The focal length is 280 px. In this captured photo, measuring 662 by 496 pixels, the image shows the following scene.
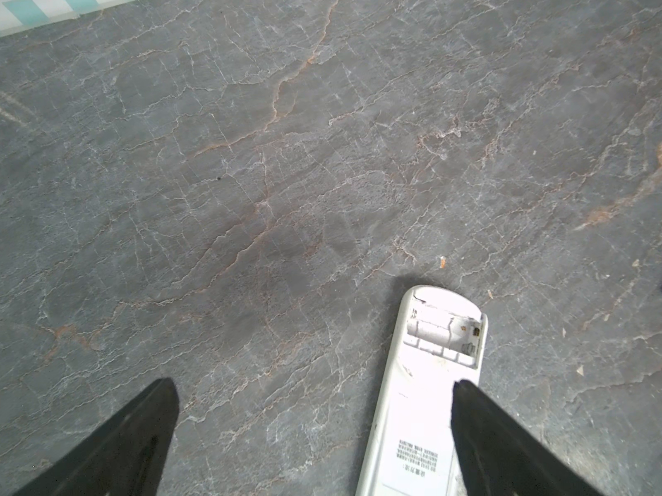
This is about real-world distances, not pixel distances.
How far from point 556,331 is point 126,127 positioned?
387 mm

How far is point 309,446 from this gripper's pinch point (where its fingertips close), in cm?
12.6

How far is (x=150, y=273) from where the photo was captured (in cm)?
21.4

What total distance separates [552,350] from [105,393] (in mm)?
324

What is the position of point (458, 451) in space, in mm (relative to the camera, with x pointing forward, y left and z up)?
(94, -40, -61)

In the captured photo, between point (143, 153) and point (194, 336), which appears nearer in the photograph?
point (194, 336)

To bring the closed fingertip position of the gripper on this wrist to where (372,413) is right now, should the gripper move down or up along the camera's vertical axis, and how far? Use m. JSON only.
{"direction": "down", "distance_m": 0.059}

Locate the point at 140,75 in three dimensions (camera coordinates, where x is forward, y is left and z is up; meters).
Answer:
(0.253, 0.187, 0.158)

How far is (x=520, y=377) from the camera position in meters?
0.207

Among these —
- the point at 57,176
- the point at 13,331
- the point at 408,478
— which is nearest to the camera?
the point at 408,478

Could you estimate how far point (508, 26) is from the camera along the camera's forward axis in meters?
0.272

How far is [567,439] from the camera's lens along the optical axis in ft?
0.654

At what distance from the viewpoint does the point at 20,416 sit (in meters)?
0.190

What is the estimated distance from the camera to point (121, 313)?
0.207m

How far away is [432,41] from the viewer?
0.266 meters

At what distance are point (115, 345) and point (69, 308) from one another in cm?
5.0

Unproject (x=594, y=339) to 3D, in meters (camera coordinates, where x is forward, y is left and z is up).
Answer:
(0.213, -0.185, -0.061)

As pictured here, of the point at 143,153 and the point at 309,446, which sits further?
the point at 143,153

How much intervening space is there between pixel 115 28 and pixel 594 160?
46.2 cm

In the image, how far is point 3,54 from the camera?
255 millimetres

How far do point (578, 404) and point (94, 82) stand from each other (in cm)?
47.3

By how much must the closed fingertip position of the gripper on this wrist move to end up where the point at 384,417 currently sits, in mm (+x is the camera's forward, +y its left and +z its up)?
(89, -42, -53)

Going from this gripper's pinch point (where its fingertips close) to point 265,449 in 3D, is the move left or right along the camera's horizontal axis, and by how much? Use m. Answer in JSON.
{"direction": "left", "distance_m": 0.038}

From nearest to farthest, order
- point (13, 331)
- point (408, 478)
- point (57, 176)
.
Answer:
point (408, 478) → point (13, 331) → point (57, 176)

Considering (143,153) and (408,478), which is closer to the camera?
(408,478)

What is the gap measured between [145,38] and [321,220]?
0.255 meters

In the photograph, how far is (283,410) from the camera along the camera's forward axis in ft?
0.646
